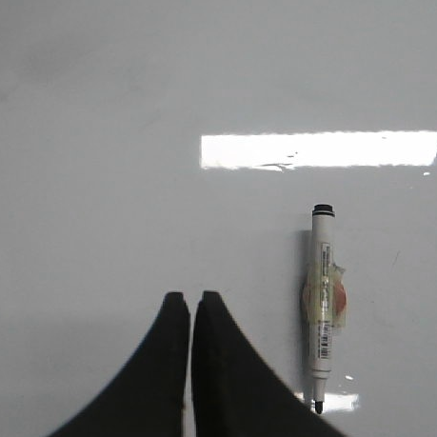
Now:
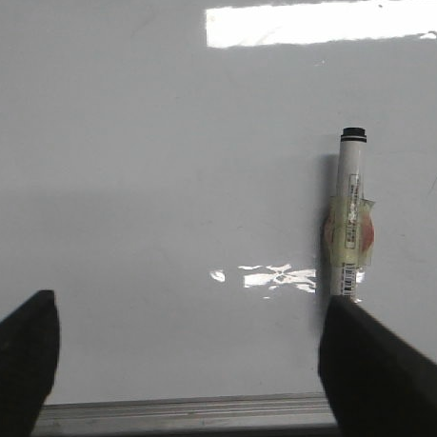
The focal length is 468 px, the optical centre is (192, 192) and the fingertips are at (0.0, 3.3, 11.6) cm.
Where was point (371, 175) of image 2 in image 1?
[342, 248]
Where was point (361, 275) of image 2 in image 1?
[337, 338]
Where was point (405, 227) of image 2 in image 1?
[373, 294]
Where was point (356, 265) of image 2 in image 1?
[331, 323]
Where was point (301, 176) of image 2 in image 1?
[281, 247]
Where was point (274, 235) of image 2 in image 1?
[258, 298]
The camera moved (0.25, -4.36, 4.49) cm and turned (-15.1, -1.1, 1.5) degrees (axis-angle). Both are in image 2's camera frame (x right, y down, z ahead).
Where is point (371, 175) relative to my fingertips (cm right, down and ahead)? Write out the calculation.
In image 1: (342, 248)
Lens distortion: small
Corrected for the turn = (342, 248) rotated by (15.1, 1.1, -1.5) degrees = (353, 120)
Parallax in y = 120 - 175 = -55 px
Pixels from centre = 120 - 192 = -72 px
Depth = (focal length * move down - pixels from centre * move ahead) / parallax = (468 * (-4.36) - (-72) * 4.49) / (-55) = (-2040.48 - (-323.28)) / (-55) = -1717.2 / (-55) = 31.2 cm
Right of the camera = (x - centre x) * depth / focal length = (371 - 192) * 31.2 / 468 = 11.9 cm
Down from the camera = (y - centre y) * depth / focal length = (175 - 192) * 31.2 / 468 = -1.1 cm
From the fingertips = (right, down, depth) - fingertips = (11.9, -1.1, 31.2) - (0.0, 3.3, 11.6) = (11.9, -4.4, 19.6) cm
Is that point where the fingertips would close? no
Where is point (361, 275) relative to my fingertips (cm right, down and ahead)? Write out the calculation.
In image 1: (337, 338)
Lens distortion: small
Corrected for the turn = (337, 338) rotated by (15.1, 1.1, -1.5) degrees = (342, 207)
Parallax in y = 207 - 275 = -68 px
Pixels from centre = 207 - 192 = 15 px
Depth = (focal length * move down - pixels from centre * move ahead) / parallax = (468 * (-4.36) - 15 * 4.49) / (-68) = (-2040.48 - 67.35) / (-68) = -2107.83 / (-68) = 31.0 cm
Right of the camera = (x - centre x) * depth / focal length = (361 - 192) * 31.0 / 468 = 11.2 cm
Down from the camera = (y - centre y) * depth / focal length = (275 - 192) * 31.0 / 468 = 5.5 cm
From the fingertips = (right, down, depth) - fingertips = (11.2, 5.5, 31.0) - (0.0, 3.3, 11.6) = (11.2, 2.2, 19.4) cm
Is that point where the fingertips would close? no
